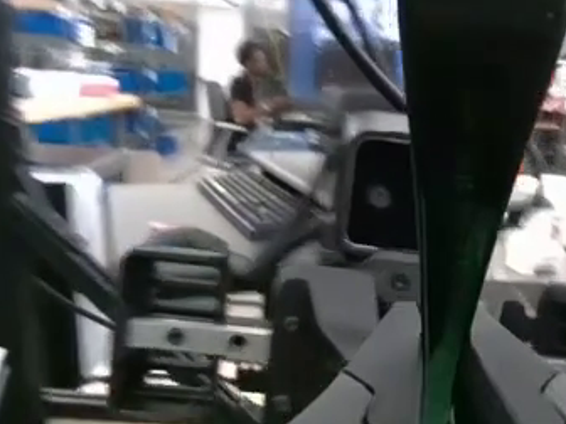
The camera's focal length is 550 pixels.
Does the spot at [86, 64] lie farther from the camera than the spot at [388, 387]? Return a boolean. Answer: True
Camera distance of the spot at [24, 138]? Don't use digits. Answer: Forty-seven centimetres.
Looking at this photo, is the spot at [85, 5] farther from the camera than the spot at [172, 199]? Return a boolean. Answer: True
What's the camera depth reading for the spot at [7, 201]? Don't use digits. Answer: Forty-six centimetres.
